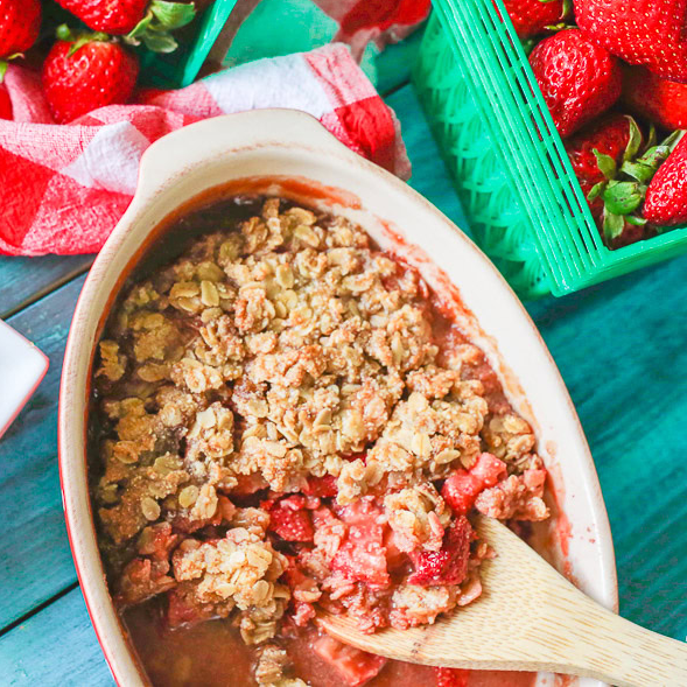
[INFO] 3D dist the strawberry leaves at column 629, row 180 to point column 224, row 193 (inches): 5.4
[INFO] camera-to-strawberry leaves at column 629, row 180 distance (inches): 17.6
[INFO] point column 315, row 212 depth from viewpoint (inches): 18.0
[INFO] point column 631, row 140 depth value (inches): 17.5
[INFO] point column 461, row 409 depth value (inches): 17.2
[INFO] depth of point column 224, row 193 (inches): 17.6
